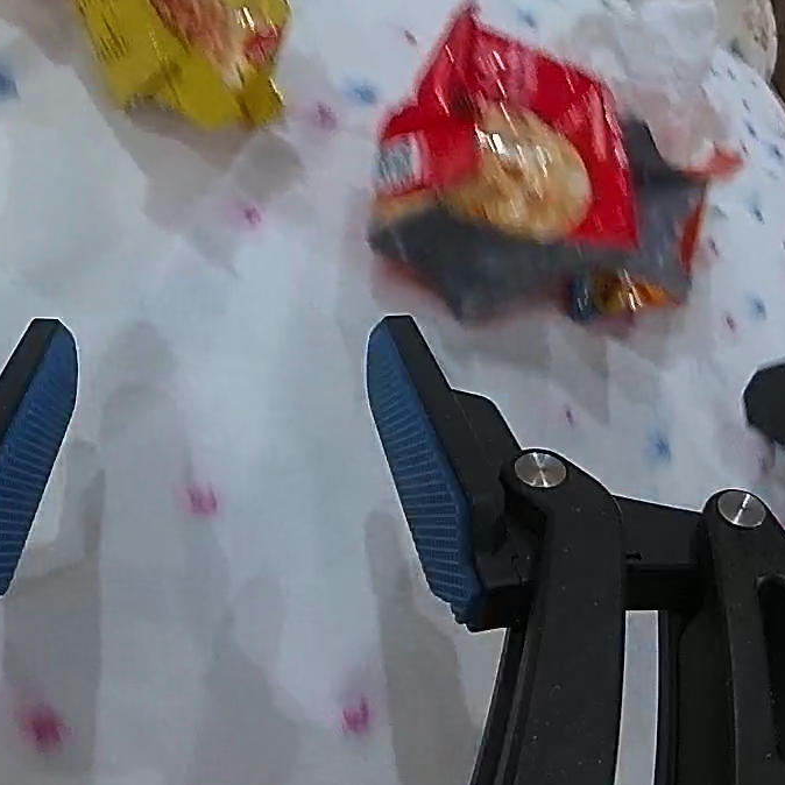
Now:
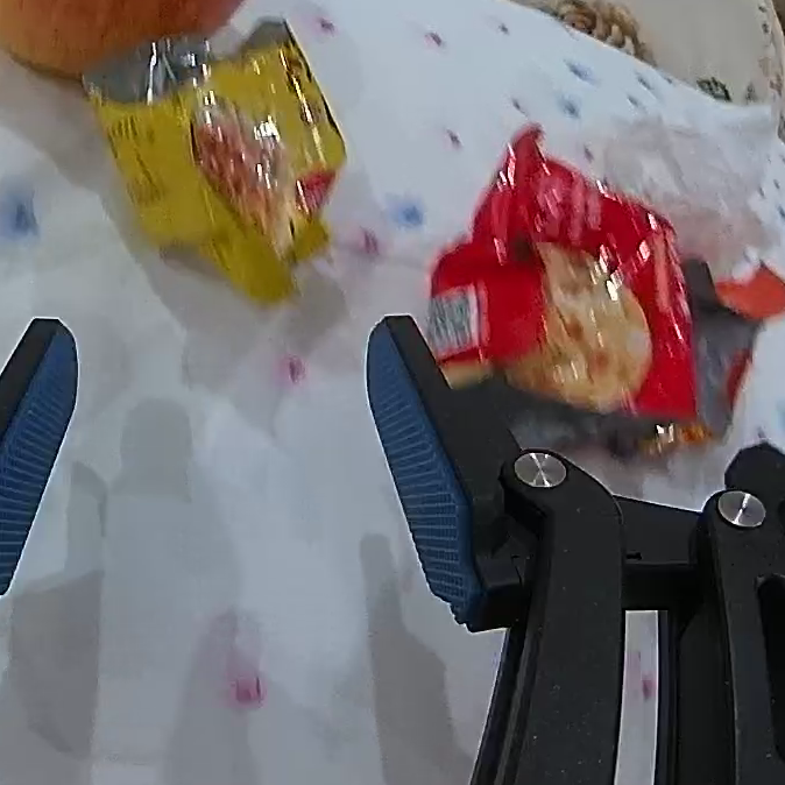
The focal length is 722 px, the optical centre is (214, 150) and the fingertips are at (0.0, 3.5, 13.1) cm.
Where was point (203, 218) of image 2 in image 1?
[158, 57]
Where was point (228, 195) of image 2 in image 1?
[181, 38]
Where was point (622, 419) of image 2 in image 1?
[564, 254]
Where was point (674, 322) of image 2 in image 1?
[613, 169]
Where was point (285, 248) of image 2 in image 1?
[235, 90]
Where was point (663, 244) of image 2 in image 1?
[598, 99]
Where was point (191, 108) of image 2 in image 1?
out of view
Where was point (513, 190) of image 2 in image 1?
[453, 57]
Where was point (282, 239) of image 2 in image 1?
[231, 81]
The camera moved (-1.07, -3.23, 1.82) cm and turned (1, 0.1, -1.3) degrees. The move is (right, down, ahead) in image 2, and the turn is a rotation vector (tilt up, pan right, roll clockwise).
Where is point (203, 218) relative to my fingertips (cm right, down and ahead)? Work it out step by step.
Same point in image 1: (158, 57)
Lens distortion: small
Corrected for the turn = (158, 57) rotated by (-1, -0.1, 1.3) degrees = (159, 69)
Parallax in y = 69 - 218 = -149 px
Pixels from centre = 69 - 150 = -81 px
Depth = (focal length * move down - pixels from centre * move ahead) / parallax = (722 * (-3.23) - (-81) * 1.82) / (-149) = (-2332.06 - (-147.42)) / (-149) = -2184.64 / (-149) = 14.7 cm
Right of the camera = (x - centre x) * depth / focal length = (203 - 214) * 14.7 / 722 = -0.2 cm
Down from the camera = (y - centre y) * depth / focal length = (218 - 150) * 14.7 / 722 = 1.4 cm
Offset = (right, down, depth) - fingertips = (-0.2, 1.4, 14.7) - (0.0, 3.5, 13.1) = (-0.2, -2.1, 1.6) cm
Is that point where the fingertips would close? no
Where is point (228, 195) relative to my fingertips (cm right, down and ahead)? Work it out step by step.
Same point in image 1: (181, 38)
Lens distortion: small
Corrected for the turn = (181, 38) rotated by (-1, -0.1, 1.3) degrees = (182, 50)
Parallax in y = 50 - 195 = -145 px
Pixels from centre = 50 - 150 = -100 px
Depth = (focal length * move down - pixels from centre * move ahead) / parallax = (722 * (-3.23) - (-100) * 1.82) / (-145) = (-2332.06 - (-182)) / (-145) = -2150.06 / (-145) = 14.8 cm
Right of the camera = (x - centre x) * depth / focal length = (228 - 214) * 14.8 / 722 = 0.3 cm
Down from the camera = (y - centre y) * depth / focal length = (195 - 150) * 14.8 / 722 = 0.9 cm
Offset = (right, down, depth) - fingertips = (0.3, 0.9, 14.8) - (0.0, 3.5, 13.1) = (0.3, -2.6, 1.7) cm
Is that point where the fingertips would close? no
